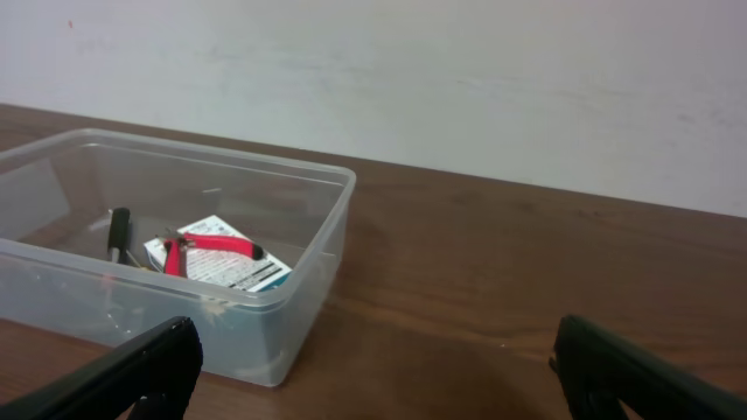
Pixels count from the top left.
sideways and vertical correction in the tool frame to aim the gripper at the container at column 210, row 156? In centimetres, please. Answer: 16.4 to the left, then 4.0 down
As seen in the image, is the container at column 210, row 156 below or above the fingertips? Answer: above
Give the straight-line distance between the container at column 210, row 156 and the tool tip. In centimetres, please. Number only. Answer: 34.2
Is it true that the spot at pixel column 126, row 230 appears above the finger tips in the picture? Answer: yes
